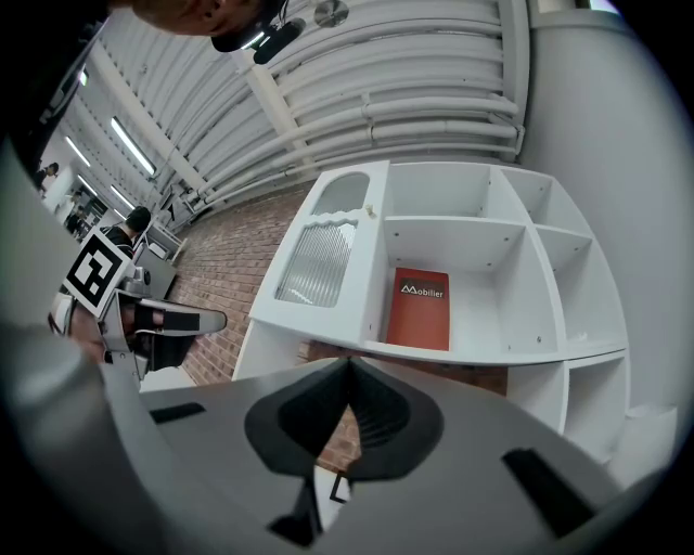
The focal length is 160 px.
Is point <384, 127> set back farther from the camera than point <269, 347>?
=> yep
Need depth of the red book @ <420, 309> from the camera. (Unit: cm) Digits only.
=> 44.3
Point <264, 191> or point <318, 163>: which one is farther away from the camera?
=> point <264, 191>
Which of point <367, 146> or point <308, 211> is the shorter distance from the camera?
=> point <308, 211>
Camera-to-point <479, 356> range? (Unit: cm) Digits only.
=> 21.7
